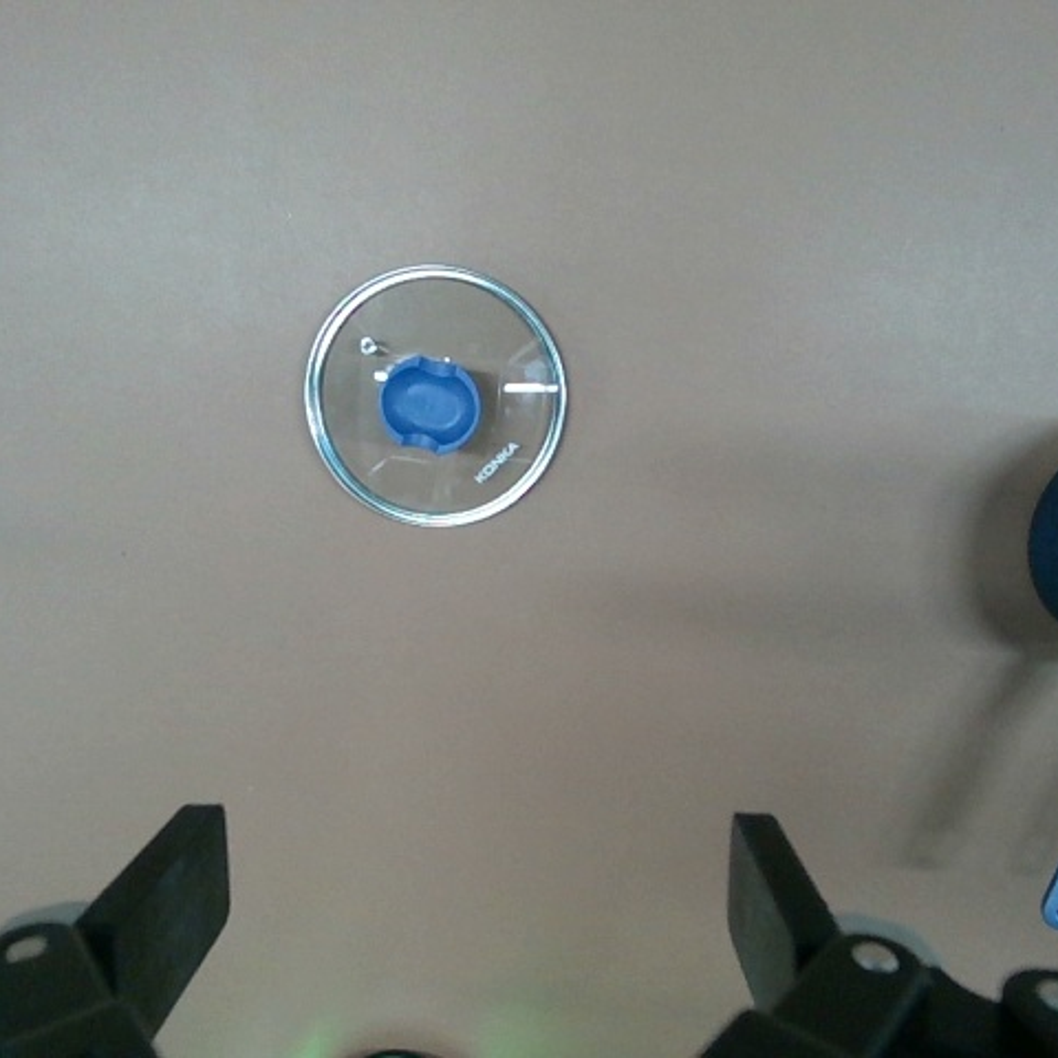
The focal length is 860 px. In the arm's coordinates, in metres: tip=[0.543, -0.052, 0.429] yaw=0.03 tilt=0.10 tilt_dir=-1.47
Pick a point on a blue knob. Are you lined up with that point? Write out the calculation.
Blue knob: at (430, 408)
Going straight down, the gripper lands at: (514, 513)
Gap right in the picture ≈ -0.049 m
Gap up in the picture ≈ 0.074 m
Picture right, in the arm's axes = (cos(yaw), sin(yaw)) = (cos(0.03), sin(0.03)) = (1.000, 0.030)
Picture up, in the arm's axes = (-sin(yaw), cos(yaw)) = (-0.030, 1.000)
Move = gap right × picture right + gap up × picture up = -0.049 × (1.000, 0.030) + 0.074 × (-0.030, 1.000) = (-0.051, 0.073) m
Goal = tip + move = (0.543, -0.052) + (-0.051, 0.073) = (0.492, 0.021) m
Distance to move = √((-0.051)² + 0.073²) = 0.089 m
Lined up (within 0.02 m)? 0.089 ≥ 0.02, so no
